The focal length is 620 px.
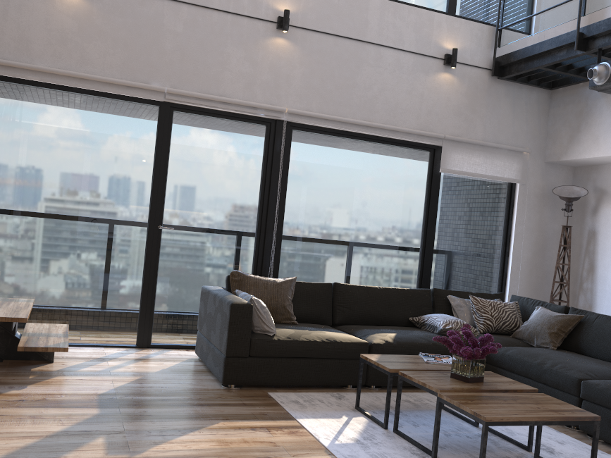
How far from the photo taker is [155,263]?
17.0 feet

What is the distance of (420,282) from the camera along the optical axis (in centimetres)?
610

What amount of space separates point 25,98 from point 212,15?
1.64 meters

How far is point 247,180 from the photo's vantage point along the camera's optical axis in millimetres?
5472

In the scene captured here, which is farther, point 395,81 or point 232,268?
point 395,81

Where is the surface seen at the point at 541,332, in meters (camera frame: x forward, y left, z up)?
(4.95, -1.87, -0.82)

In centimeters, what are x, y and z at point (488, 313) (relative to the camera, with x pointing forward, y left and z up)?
(529, -155, -71)

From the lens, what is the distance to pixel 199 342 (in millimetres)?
4878

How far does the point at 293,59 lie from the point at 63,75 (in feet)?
6.27

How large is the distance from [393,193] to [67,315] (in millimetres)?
3100

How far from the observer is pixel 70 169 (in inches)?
194

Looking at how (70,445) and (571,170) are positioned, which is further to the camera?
(571,170)

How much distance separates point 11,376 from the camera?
3.94 meters

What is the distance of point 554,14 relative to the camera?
18.0ft

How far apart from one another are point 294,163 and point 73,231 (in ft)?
6.45

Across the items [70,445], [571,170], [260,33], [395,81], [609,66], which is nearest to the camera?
[70,445]

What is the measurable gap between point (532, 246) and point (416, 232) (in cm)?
134

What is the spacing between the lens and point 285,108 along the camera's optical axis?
544 cm

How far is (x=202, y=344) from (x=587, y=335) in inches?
116

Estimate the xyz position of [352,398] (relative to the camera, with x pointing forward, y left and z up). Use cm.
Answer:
(420, -31, -114)

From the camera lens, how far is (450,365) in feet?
12.7

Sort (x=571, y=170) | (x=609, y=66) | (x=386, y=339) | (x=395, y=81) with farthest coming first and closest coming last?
(x=571, y=170), (x=395, y=81), (x=609, y=66), (x=386, y=339)

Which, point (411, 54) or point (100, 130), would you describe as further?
point (411, 54)
